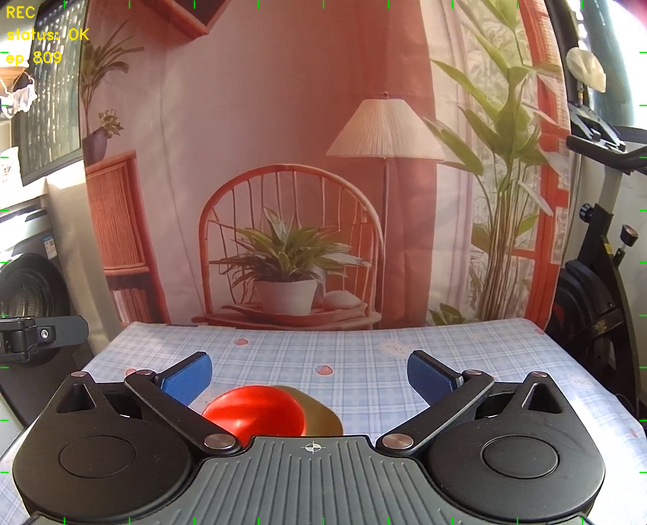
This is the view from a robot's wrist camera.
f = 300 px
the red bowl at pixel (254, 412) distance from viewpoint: 339 mm
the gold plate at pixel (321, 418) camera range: 315 mm
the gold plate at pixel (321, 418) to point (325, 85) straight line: 568 mm
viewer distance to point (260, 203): 610 mm
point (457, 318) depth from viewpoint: 688 mm
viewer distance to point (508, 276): 622 mm
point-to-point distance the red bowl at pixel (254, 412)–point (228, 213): 431 mm
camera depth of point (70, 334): 146 mm
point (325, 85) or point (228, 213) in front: Point (325, 85)
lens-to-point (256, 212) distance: 618 mm
